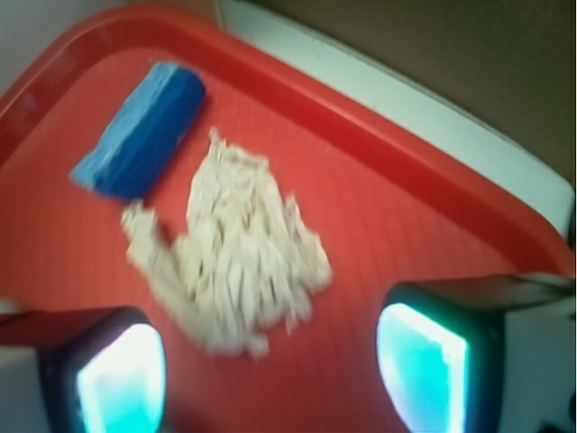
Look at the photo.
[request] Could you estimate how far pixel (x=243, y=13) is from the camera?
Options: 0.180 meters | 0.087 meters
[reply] 0.180 meters
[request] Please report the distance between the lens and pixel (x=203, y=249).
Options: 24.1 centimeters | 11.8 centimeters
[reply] 11.8 centimeters
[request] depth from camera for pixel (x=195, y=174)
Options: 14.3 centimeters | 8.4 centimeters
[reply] 14.3 centimeters
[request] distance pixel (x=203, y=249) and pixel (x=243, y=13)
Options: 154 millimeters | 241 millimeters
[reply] 154 millimeters
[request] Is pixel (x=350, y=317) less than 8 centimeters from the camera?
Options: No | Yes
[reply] No
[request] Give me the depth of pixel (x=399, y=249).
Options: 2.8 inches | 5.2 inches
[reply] 5.2 inches
